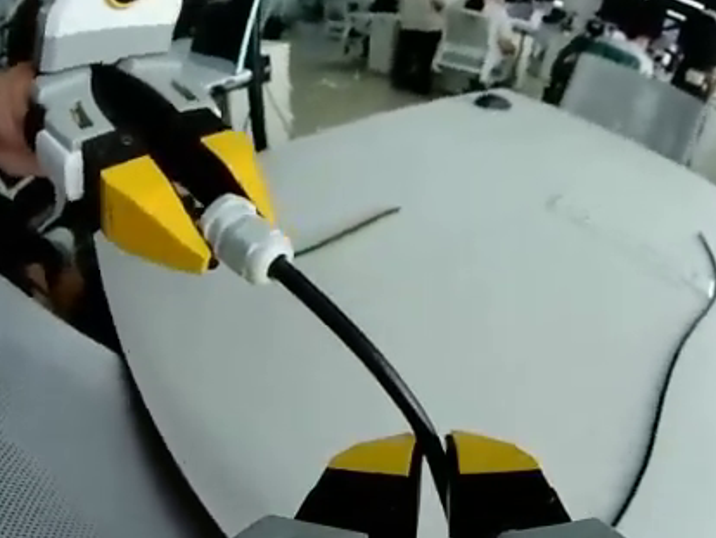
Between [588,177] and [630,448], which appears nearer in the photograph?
[630,448]

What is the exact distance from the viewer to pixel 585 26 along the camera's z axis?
3.371m

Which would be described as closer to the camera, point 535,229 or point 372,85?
point 535,229

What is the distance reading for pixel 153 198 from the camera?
10.3 cm

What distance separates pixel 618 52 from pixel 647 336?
7.433ft

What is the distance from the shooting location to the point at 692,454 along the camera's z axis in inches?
7.88

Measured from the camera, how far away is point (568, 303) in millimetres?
358

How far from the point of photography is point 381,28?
3414mm

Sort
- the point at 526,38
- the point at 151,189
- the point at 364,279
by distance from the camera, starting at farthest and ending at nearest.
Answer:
the point at 526,38 > the point at 364,279 > the point at 151,189

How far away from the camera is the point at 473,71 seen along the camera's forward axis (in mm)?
2405

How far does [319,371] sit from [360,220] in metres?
0.226

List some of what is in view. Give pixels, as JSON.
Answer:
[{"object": "cable", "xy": [353, 338]}]

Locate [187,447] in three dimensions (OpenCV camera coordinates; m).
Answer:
(-0.147, 0.146, 0.256)

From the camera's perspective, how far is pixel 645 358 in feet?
0.955

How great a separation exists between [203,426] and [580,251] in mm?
481

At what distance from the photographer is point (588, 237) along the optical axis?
447 millimetres

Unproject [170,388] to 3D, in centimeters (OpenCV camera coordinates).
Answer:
(-17.8, 10.9, 29.6)

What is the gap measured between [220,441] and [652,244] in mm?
623
